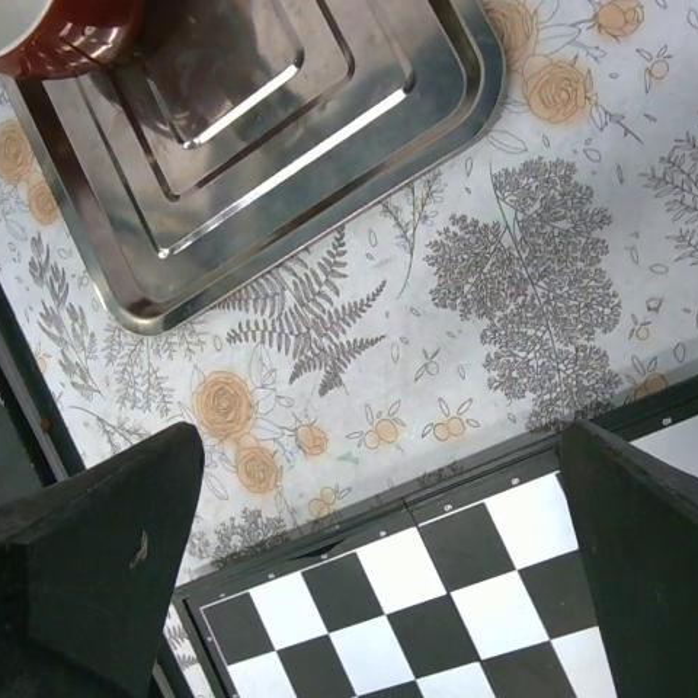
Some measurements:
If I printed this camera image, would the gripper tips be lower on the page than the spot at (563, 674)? No.
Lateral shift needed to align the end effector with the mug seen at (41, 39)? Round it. 16 cm left.
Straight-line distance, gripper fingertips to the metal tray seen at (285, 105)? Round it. 24 cm.
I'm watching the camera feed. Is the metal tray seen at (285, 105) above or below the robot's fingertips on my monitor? Above.
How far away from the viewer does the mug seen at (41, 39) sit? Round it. 29 cm.
